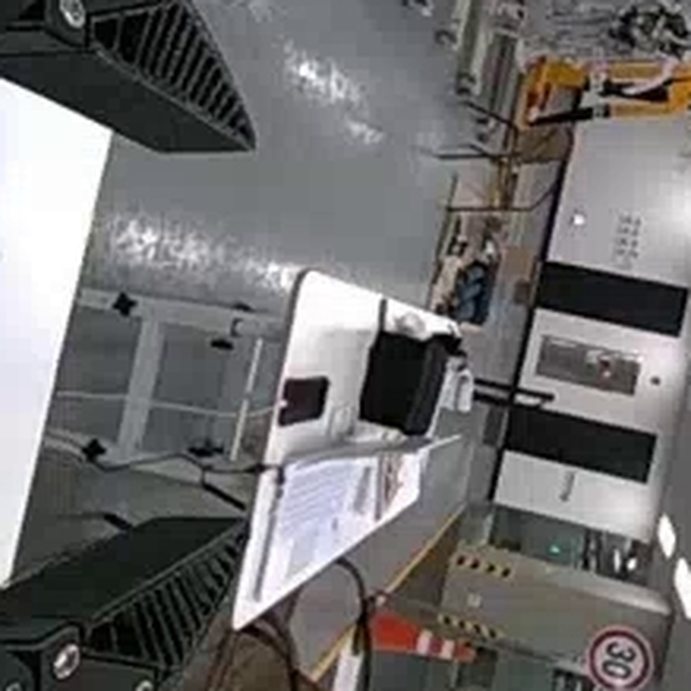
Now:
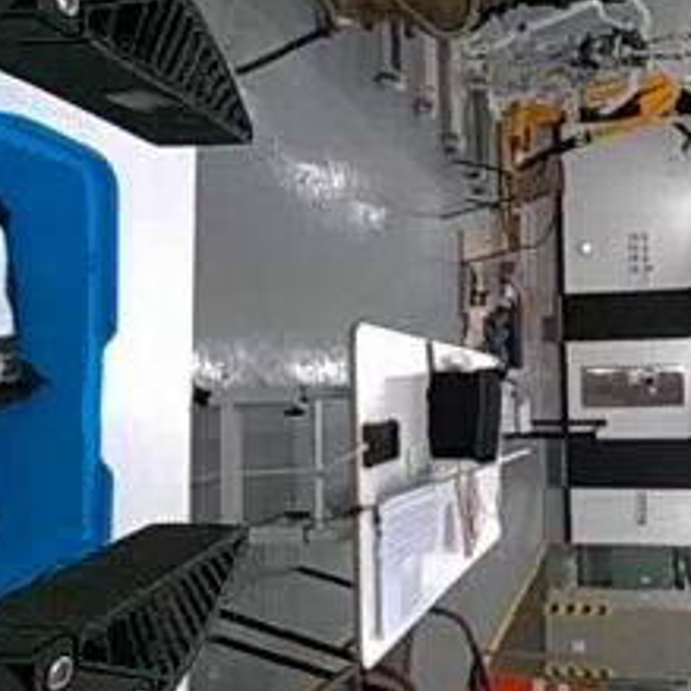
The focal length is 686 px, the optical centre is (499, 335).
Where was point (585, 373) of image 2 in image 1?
[546, 342]
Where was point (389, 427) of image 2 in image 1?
[318, 385]
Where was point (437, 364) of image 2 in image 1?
[387, 323]
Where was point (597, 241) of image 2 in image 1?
[591, 216]
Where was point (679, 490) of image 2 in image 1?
[609, 476]
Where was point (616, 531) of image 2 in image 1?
[538, 500]
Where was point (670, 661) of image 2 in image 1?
[557, 637]
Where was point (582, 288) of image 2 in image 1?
[564, 259]
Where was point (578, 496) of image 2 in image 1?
[510, 460]
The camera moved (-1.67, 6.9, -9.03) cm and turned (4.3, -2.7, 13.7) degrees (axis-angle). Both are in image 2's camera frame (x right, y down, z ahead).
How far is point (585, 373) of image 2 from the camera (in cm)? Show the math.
Same point in image 1: (546, 342)
Lens distortion: small
With the camera's turn undone = (546, 342) rotated by (-4.3, 2.7, -13.7) degrees = (585, 378)
Disparity in y = 378 − 373 = 5 px, too small to triangulate
Depth ≈ 1016.0 cm
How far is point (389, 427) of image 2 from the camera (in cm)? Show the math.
Same point in image 1: (318, 385)
Lens distortion: small
With the camera's turn undone = (318, 385) rotated by (-4.3, 2.7, -13.7) degrees = (373, 474)
Disparity in y = 474 − 427 = 47 px
Pixels from centre = 474 − 335 = 139 px
Depth = (focal length × move down − pixels from centre × move ahead) / disparity = (686 × 6.9 − 139 × (-9.03)) / 47 = (4733.4 − (-1255.17)) / 47 = 5988.57 / 47 = 127.4 cm
